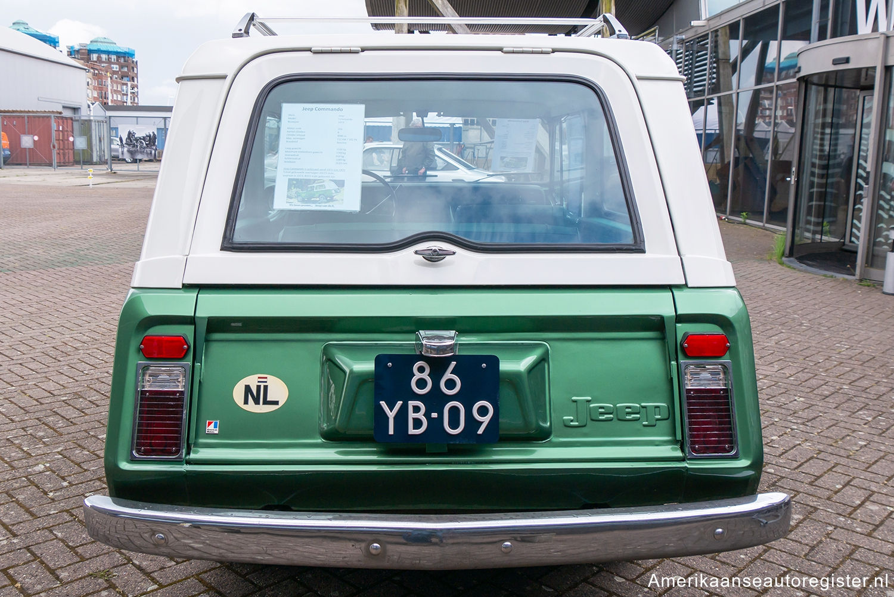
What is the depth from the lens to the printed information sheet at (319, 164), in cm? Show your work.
Opposite edges: (319, 103), (319, 211)
True size parallel to the image plane ≈ 34.0 cm
Apparent size = 211 - 103 = 108 px
Focal length ≈ 800 px
Distance from the camera = focal length * true size / apparent size = 800 * 34.0 / 108 = 251.9 cm
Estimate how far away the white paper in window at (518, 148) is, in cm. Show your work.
Opposite edges: (515, 119), (515, 172)
True size parallel to the image plane ≈ 17.9 cm
Apparent size = 172 - 119 = 53 px
Distance from the camera = focal length * true size / apparent size = 800 * 17.9 / 53 = 270.2 cm
